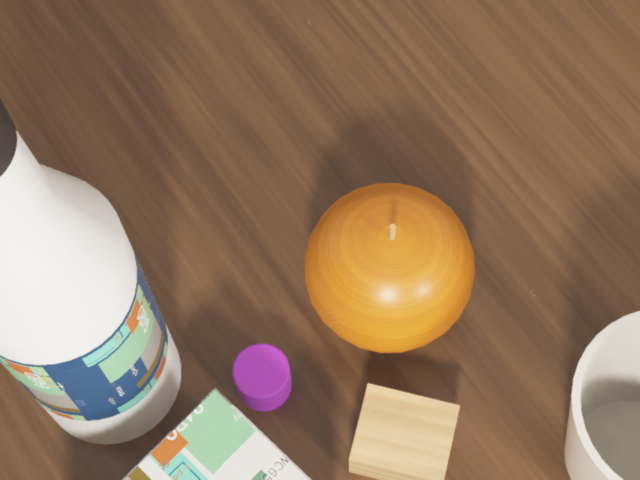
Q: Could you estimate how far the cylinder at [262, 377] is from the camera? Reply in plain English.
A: Around 48.1 cm.
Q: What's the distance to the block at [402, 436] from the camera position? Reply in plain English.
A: Around 46.7 cm.
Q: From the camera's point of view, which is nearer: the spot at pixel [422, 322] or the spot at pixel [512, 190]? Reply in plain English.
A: The spot at pixel [422, 322] is nearer.
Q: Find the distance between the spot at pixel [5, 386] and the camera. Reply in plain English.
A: Roughly 50.5 cm.
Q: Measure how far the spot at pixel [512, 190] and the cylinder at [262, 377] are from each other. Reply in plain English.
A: It comes to 14.7 cm.
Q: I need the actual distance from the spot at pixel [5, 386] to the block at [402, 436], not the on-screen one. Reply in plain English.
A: Around 17.3 cm.
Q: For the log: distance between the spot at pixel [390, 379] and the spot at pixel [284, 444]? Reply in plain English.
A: About 5.3 cm.
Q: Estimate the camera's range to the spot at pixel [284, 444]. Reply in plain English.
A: 49.3 cm, roughly.
